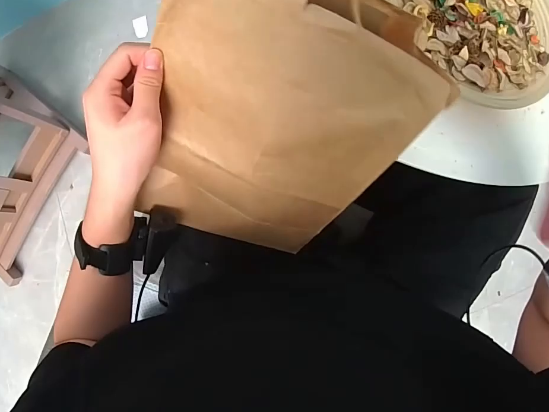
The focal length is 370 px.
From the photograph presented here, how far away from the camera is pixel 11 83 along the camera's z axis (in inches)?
38.95

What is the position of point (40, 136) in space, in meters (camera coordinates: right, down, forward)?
(-0.647, -0.208, 0.853)

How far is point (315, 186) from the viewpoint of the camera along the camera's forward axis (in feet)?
1.013

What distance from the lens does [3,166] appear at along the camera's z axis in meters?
1.109

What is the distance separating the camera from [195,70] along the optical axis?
25.9 centimetres

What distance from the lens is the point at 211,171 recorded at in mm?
317

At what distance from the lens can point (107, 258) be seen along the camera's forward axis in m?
0.307

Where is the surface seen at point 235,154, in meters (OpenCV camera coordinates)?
(-0.032, -0.042, 0.294)

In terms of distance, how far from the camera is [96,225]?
0.941ft

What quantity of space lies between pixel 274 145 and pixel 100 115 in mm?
135

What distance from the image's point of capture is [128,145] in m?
0.254

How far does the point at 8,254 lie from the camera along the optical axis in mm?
915

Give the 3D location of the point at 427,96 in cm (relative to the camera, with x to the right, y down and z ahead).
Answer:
(10.1, -7.4, 22.0)
